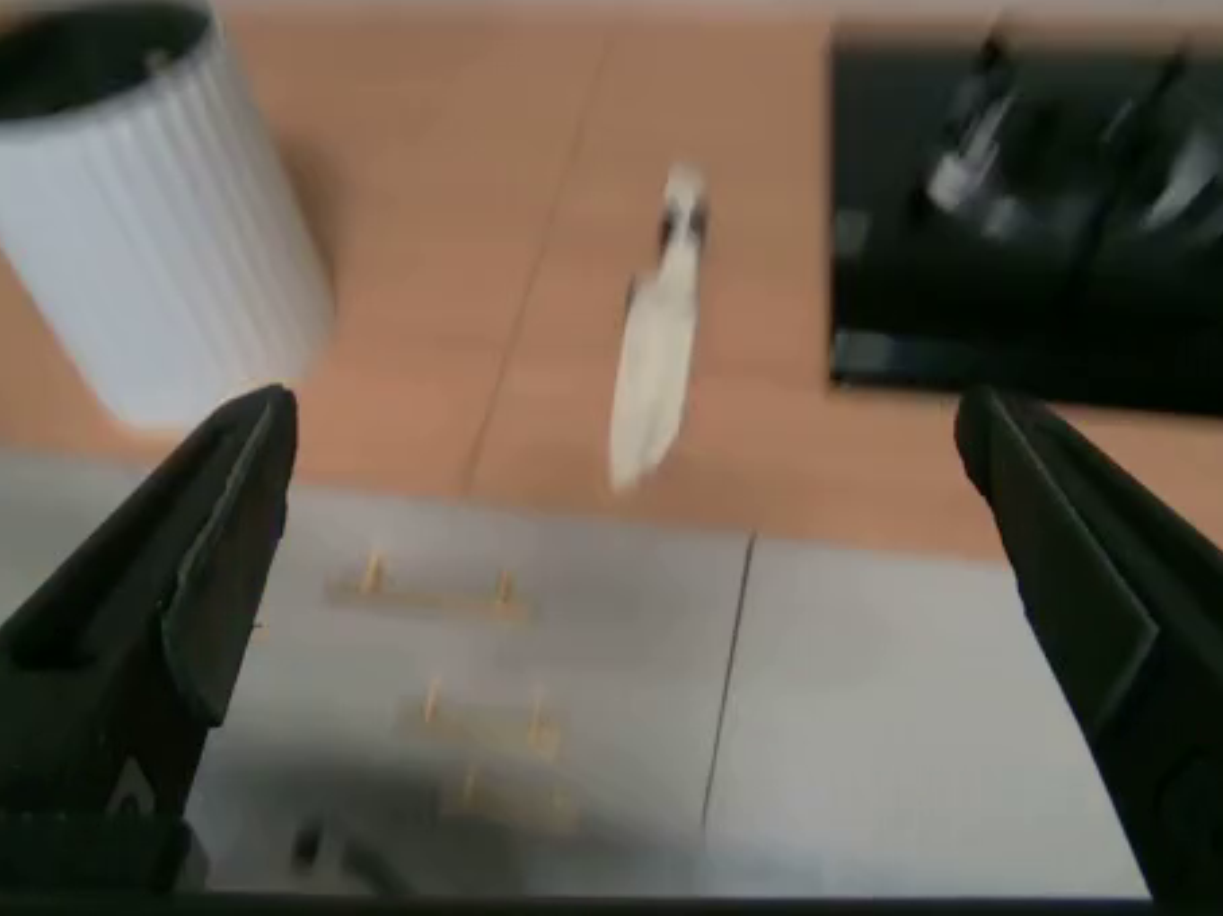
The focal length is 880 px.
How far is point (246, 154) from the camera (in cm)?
44.8
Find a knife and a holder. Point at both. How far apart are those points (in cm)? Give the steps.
Knife: at (658, 338), depth: about 50.2 cm
Holder: at (127, 203), depth: about 39.8 cm
Offset in the image plane: about 25.8 cm
Depth offset = 50.2 - 39.8 = 10.4 cm
Total distance = sqrt(offset in the image plane^2 + depth offset^2) = sqrt(25.8^2 + 10.4^2) = 27.8 cm
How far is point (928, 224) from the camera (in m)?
0.555
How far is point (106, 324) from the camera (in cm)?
43.5
